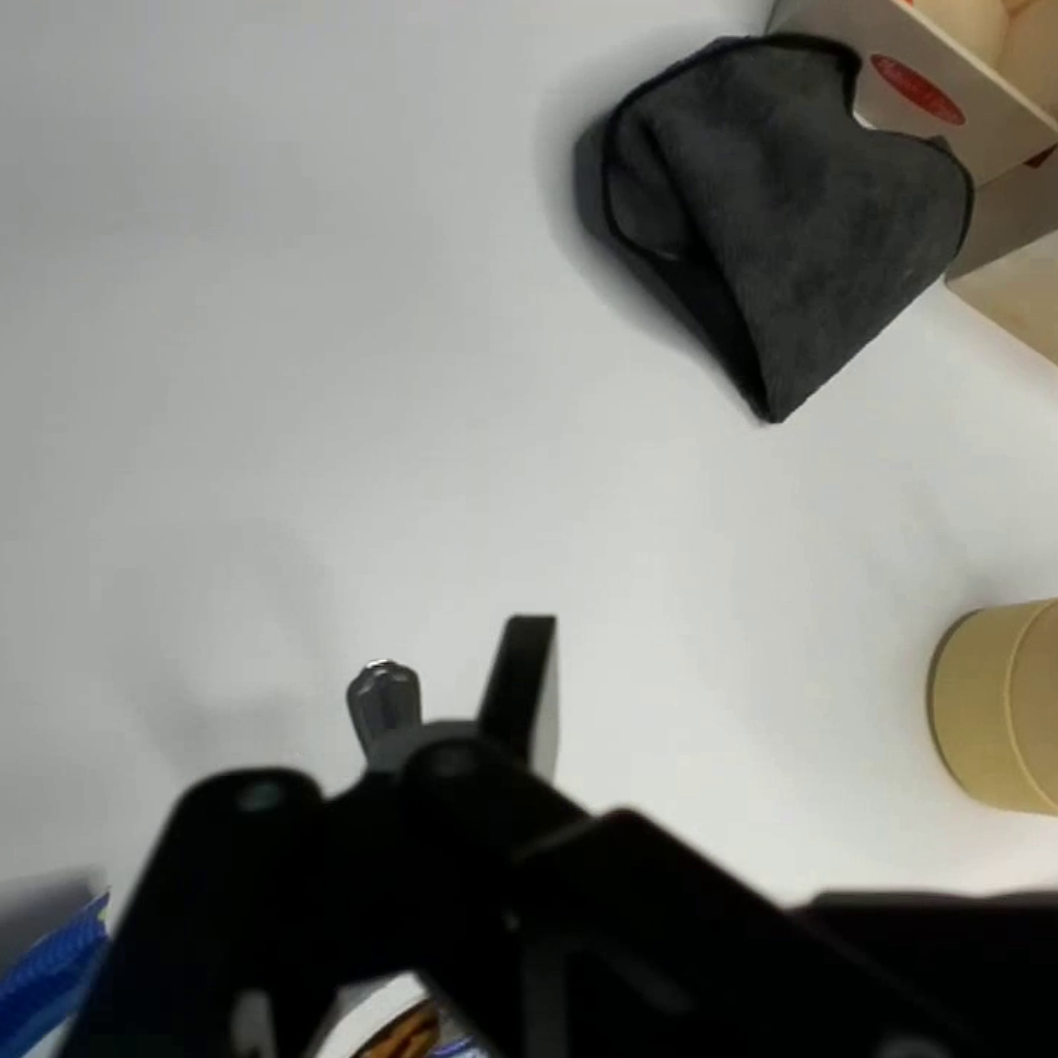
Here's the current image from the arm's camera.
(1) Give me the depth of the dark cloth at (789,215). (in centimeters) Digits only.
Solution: 42.0
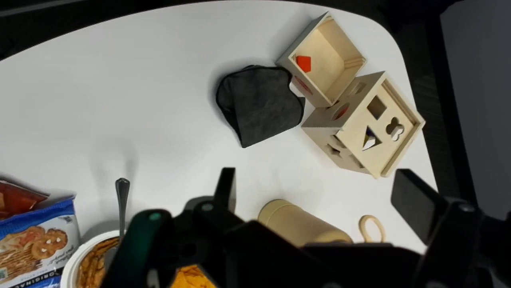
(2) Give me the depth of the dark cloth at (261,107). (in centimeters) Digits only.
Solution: 53.5
